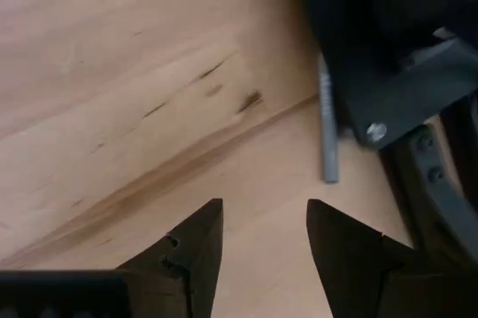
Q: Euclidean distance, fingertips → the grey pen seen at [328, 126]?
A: 3 inches
